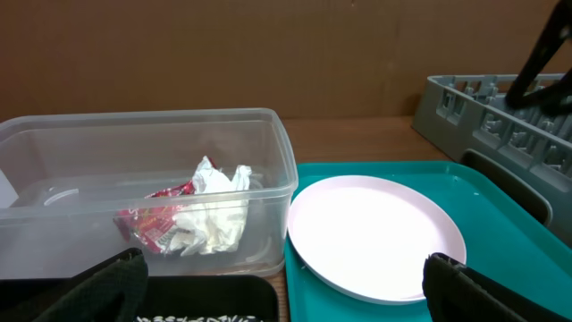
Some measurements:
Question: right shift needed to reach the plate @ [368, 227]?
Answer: Yes.

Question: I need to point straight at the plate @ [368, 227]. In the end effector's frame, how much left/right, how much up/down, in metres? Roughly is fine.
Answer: Move 0.09 metres right and 0.14 metres down.

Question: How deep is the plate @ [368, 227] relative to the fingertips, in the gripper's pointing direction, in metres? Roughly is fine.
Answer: Close to 0.20 metres.

